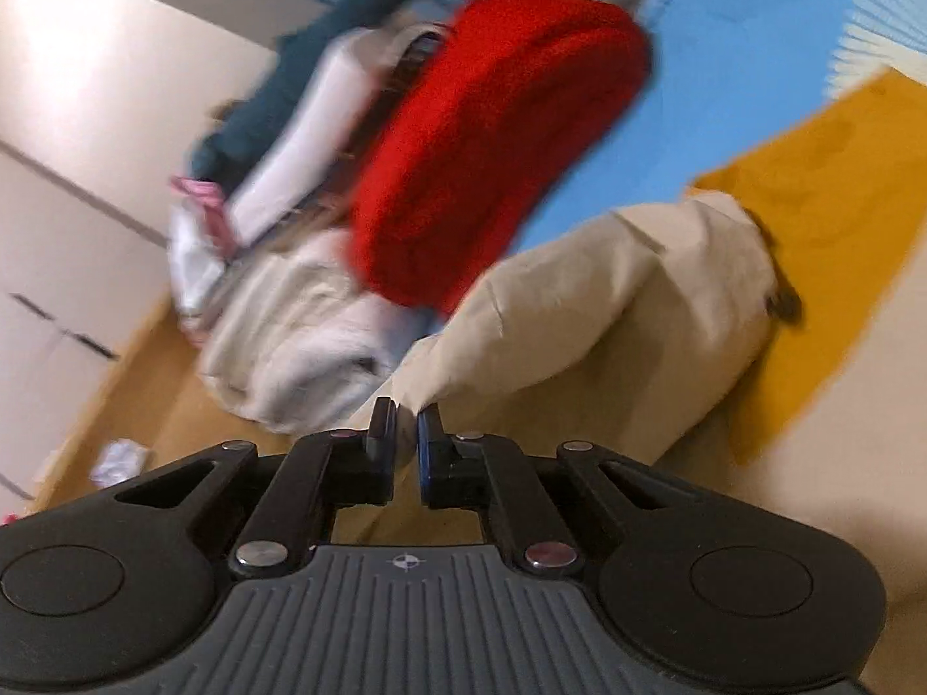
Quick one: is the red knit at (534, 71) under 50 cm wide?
Yes
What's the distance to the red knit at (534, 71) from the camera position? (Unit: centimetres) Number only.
54.8
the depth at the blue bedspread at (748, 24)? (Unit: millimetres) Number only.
373
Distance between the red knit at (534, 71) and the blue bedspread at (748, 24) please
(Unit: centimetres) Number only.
27.5
